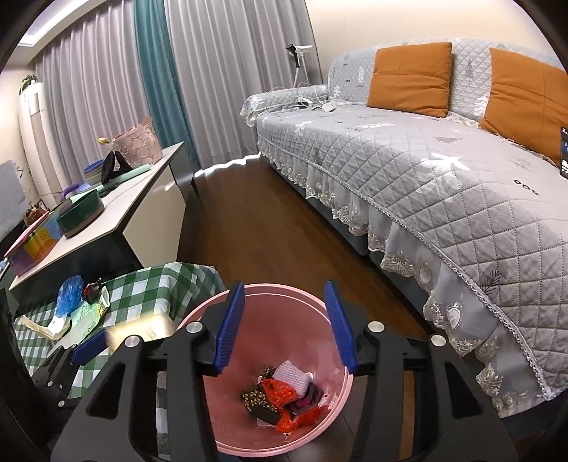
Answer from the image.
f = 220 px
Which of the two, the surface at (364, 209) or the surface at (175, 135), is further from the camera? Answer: The surface at (175, 135).
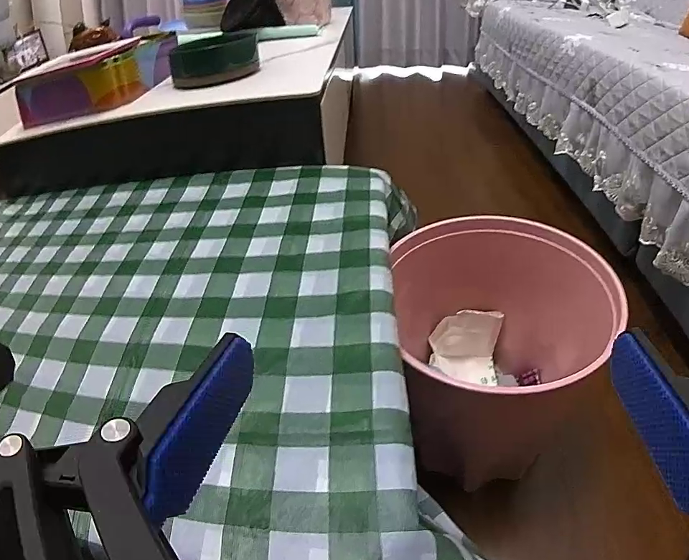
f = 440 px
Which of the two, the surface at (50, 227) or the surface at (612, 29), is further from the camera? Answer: The surface at (612, 29).
